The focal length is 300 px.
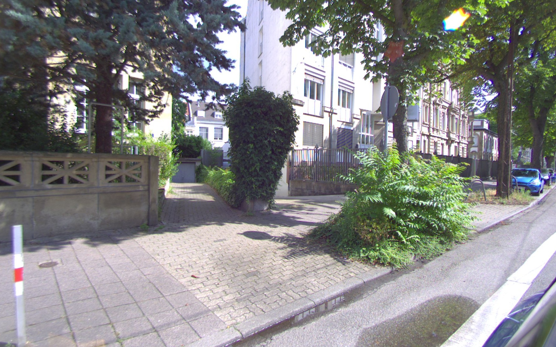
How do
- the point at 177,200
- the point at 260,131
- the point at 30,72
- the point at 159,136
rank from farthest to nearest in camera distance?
the point at 159,136 → the point at 177,200 → the point at 260,131 → the point at 30,72

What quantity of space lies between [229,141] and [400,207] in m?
4.61

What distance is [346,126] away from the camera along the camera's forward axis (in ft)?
72.7

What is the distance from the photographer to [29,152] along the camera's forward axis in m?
4.71

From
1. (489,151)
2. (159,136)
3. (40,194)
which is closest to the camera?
(40,194)

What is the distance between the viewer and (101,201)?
18.0ft

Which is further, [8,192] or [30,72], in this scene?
[30,72]

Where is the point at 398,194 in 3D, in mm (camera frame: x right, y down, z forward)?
(2110, 345, 5313)

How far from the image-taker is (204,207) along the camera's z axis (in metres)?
8.43

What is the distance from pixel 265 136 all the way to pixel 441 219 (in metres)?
4.33

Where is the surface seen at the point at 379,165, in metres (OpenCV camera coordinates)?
(1.82, -0.15, 5.40)

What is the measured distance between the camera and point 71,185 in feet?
17.0

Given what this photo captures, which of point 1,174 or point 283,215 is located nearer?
point 1,174

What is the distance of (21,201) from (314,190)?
520 inches

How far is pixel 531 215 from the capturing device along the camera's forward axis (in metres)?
9.59

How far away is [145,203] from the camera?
6071 mm

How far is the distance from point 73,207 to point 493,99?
95.3 ft

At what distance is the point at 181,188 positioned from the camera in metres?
13.5

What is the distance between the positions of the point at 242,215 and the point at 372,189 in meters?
3.56

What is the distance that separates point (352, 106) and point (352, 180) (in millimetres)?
18628

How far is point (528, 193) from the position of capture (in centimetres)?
1428

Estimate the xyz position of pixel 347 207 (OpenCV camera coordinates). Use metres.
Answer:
(1.44, 0.67, 6.25)

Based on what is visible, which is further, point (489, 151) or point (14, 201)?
point (489, 151)
